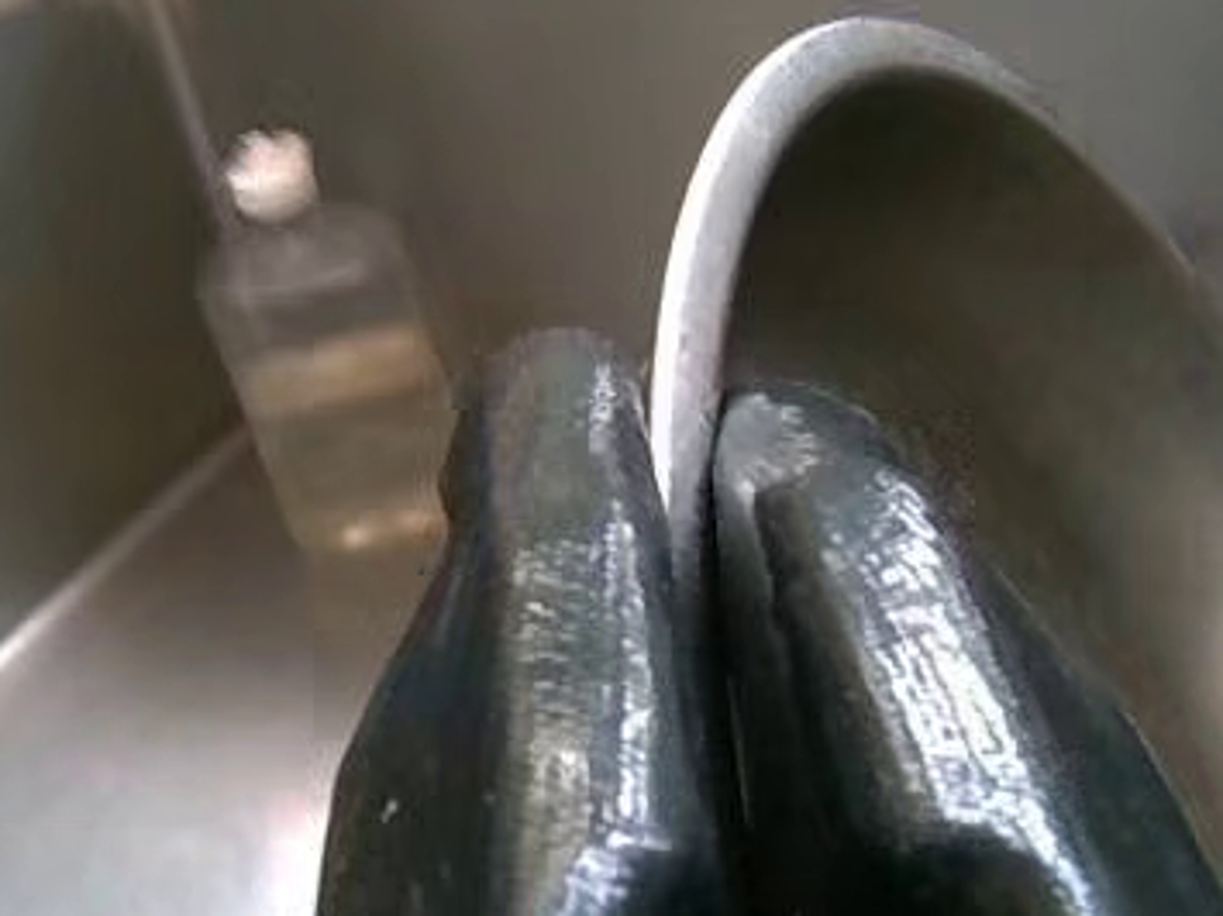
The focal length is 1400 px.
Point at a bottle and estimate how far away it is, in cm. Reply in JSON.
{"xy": [308, 290], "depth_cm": 49.4}
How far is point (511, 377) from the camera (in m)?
0.09
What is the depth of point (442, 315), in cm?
52.9
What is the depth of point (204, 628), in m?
0.54
